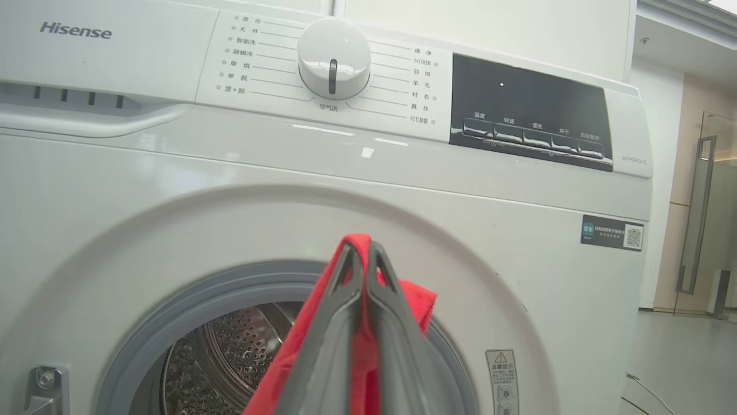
- Measure the straight-line distance from the spot at pixel (x=152, y=65) to the spot at pixel (x=265, y=167). Use millimetres. Leave out the unit.
= 99
- Let me know the depth of the spot at pixel (x=637, y=242). Use millimetres. Leave out the unit.
= 213
- What's the 3D distance the spot at pixel (x=120, y=207) to the spot at pixel (x=482, y=353) in millimetres? Leave out the unit.
= 279
- How far is the spot at pixel (x=637, y=242) located from the spot at pixel (x=261, y=181) in millimetres? Leave out the unit.
= 290
- Between the spot at pixel (x=482, y=353) and the spot at pixel (x=152, y=65), which is nearer the lens?
= spot at pixel (x=152, y=65)
